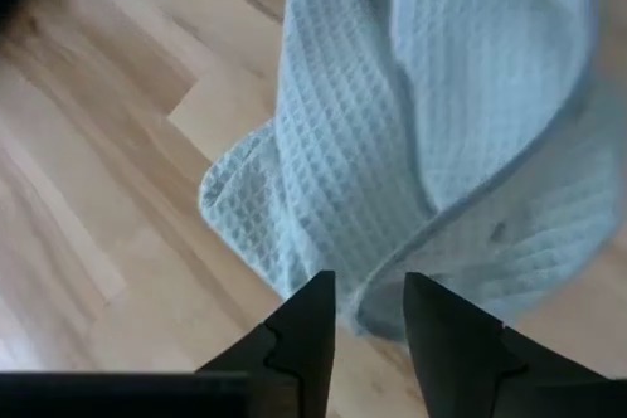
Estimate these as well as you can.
Lining up the fingers on the cloth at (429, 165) means moving them 3.1 cm right and 1.8 cm up.
The forward distance from the fingertips along the gripper's axis to the cloth is 8.6 cm.
